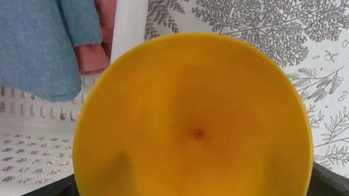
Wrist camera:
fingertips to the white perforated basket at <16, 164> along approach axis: 2 cm.
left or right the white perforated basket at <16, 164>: Left.
